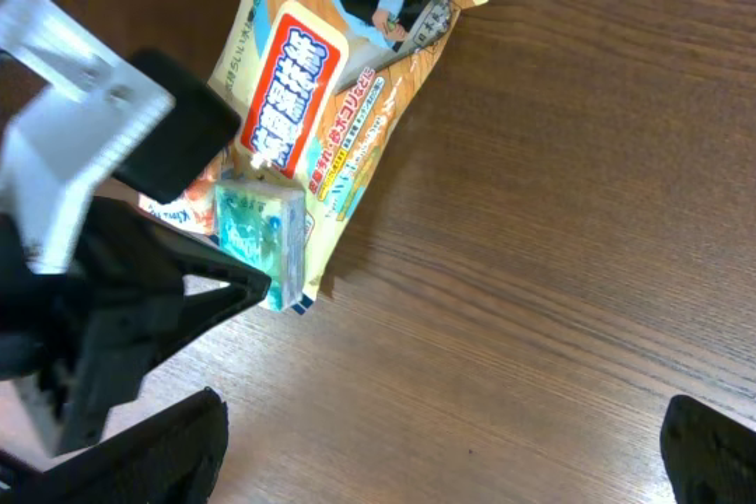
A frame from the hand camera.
With respect to the fingers, the packet at (326, 62) is located on the left.
For the fingertips to be even with the packet at (326, 62), the arm must advance 19.1 cm.
According to the wrist camera, the packet at (326, 62) sits relative to the claw's center line at 6.2 cm up.
